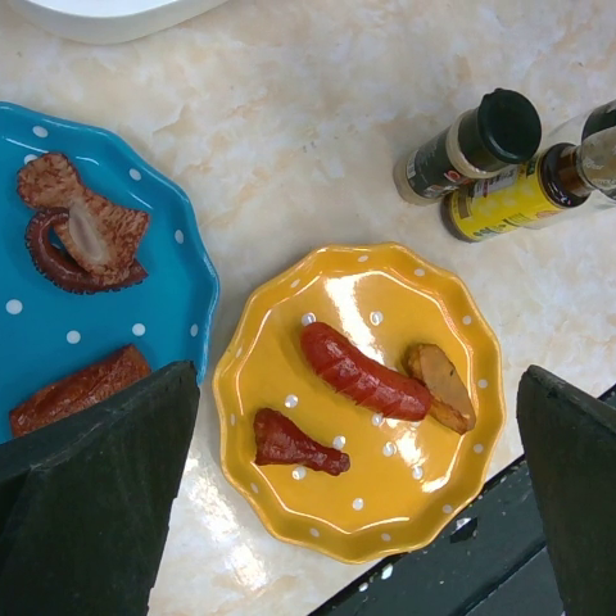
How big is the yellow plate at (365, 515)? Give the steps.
Physical size ≈ 19.1 cm
Opposite edges: (306, 547), (412, 253)
Size in the image = √((412 - 306)² + (547 - 253)²) = 313 px
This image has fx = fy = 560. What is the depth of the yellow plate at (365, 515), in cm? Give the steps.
Depth = focal length · physical size / size in the image = 560 · 19.1 / 313 = 34.2 cm
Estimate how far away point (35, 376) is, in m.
0.287
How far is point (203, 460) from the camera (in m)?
0.326
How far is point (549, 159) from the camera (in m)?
0.297
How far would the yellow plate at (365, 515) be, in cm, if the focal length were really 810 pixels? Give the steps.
Depth = focal length · physical size / size in the image = 810 · 19.1 / 313 = 49.4 cm
